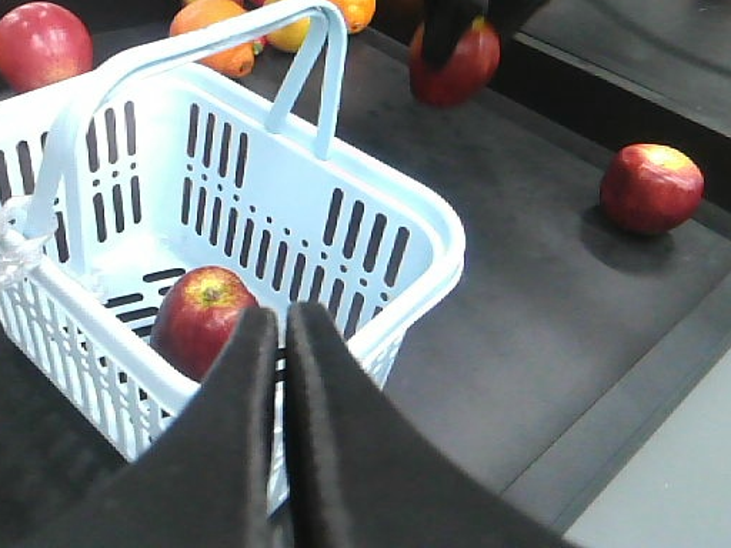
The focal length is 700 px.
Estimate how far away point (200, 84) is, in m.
0.49
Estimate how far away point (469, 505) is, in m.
0.06
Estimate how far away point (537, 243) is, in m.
0.62
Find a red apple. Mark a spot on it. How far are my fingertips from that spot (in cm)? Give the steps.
Where the fingertips would meet: at (282, 361), depth ≈ 12.0 cm
Red apple: at (651, 184), depth ≈ 60.1 cm
Ahead = object depth - fingertip depth = 60.1 - 12.0 = 48.1 cm
Right of the fingertips ≈ 31.4 cm
Down from the fingertips ≈ -3.2 cm
Distance = √(ahead² + right² + down²) = √(48.1² + 31.4² + (-3.2)²) = 57.5 cm
